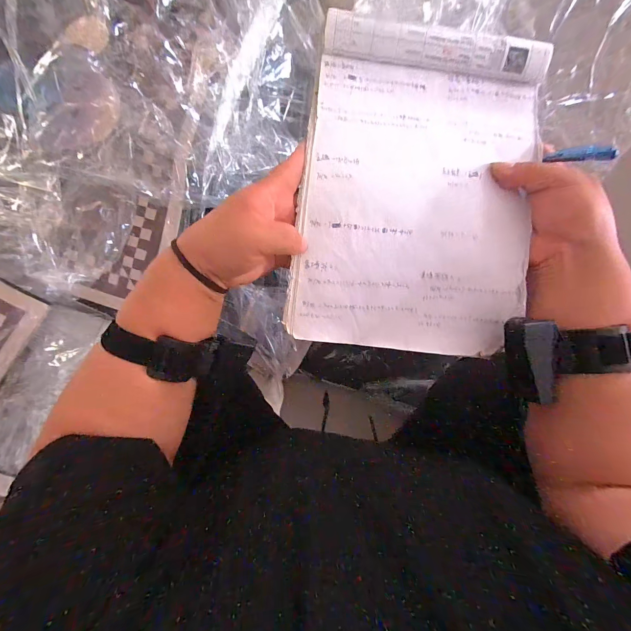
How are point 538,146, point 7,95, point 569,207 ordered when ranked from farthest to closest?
point 7,95 → point 538,146 → point 569,207

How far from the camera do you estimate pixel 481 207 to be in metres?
0.272

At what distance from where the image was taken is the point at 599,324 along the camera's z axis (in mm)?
250

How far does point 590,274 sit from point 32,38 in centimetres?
90.8

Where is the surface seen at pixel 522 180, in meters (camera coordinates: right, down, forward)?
(0.181, -0.119, 0.265)

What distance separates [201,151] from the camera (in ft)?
1.690

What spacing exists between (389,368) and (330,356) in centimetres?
13.3

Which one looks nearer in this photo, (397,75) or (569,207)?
(569,207)

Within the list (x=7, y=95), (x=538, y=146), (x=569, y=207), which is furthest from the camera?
(x=7, y=95)

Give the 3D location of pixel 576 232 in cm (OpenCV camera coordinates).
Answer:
(21.6, -6.9, 25.2)

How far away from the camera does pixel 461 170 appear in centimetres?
27.2

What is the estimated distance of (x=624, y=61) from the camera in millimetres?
610

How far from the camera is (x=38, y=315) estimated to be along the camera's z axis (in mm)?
503

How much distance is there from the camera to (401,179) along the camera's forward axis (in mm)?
269

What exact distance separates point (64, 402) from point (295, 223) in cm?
24.1

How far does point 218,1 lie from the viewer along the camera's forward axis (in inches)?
17.99

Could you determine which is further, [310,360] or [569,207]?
[310,360]

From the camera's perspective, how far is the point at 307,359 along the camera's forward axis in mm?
697

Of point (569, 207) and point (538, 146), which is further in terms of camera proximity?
point (538, 146)

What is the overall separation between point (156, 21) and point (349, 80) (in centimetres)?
34.6

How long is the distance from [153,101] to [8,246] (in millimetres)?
391

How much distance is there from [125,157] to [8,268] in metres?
0.302

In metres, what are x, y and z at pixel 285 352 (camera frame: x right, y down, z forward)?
(-0.067, 0.080, 0.653)
